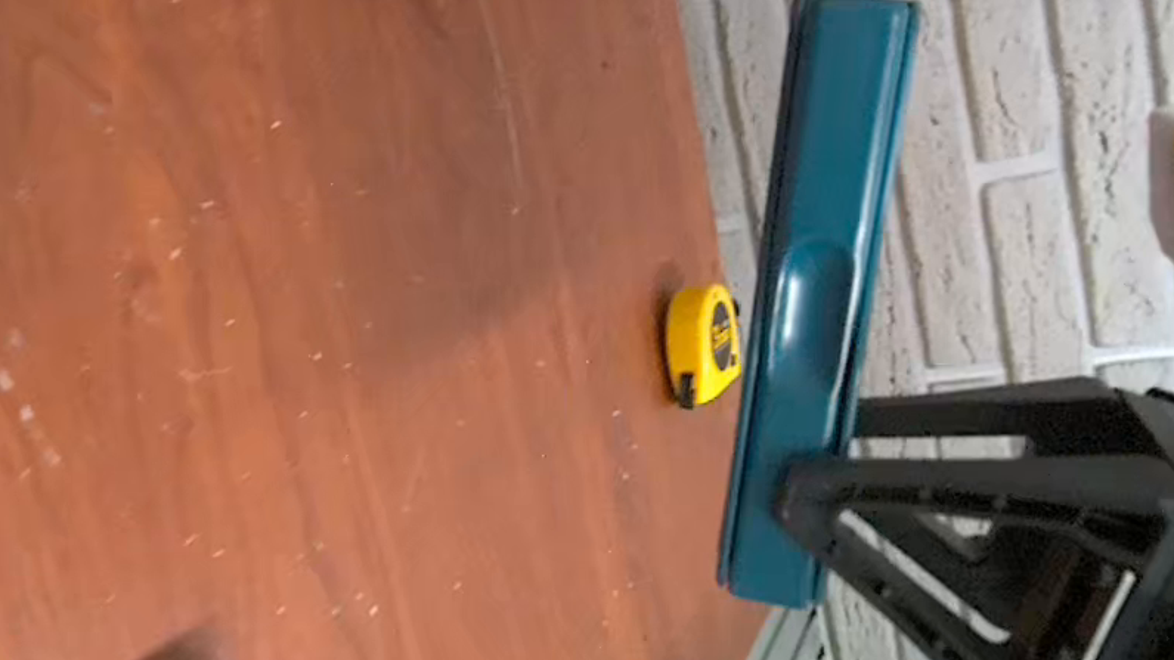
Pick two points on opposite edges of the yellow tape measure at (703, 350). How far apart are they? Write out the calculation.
Actual span ≈ 5.6 cm
Edge pixels: (696, 288), (710, 401)
Apparent span = √((710 − 696)² + (401 − 288)²) = 114 px
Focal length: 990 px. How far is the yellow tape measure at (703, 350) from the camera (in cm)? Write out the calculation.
Distance = focal length × actual span / apparent span = 990 × 5.6 / 114 = 48.6 cm
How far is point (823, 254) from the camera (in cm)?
22.4
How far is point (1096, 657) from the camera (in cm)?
20.4
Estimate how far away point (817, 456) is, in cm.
23.4
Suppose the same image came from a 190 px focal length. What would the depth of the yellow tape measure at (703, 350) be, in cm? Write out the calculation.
Distance = focal length × actual span / apparent span = 190 × 5.6 / 114 = 9.3 cm
